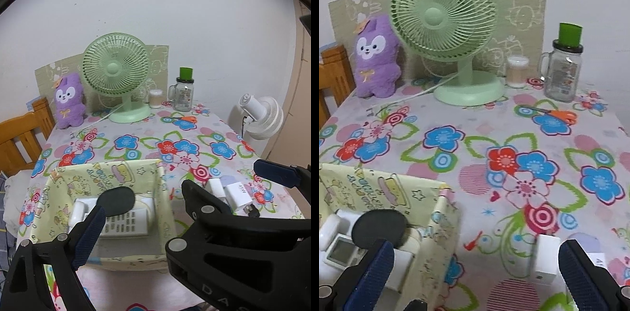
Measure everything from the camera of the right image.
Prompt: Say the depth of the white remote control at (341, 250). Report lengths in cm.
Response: approx. 23.9 centimetres

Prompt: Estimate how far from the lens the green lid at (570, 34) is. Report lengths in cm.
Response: approx. 44.6 centimetres

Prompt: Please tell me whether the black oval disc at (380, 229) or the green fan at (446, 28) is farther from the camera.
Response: the green fan

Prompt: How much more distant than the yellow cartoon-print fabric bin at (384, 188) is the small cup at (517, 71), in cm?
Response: approx. 32.7 centimetres

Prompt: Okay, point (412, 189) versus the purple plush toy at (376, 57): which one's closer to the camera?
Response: point (412, 189)

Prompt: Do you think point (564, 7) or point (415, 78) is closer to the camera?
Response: point (564, 7)

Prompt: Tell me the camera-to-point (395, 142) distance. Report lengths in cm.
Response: approx. 43.4 centimetres

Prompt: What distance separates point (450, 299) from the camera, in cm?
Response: approx. 22.8 centimetres

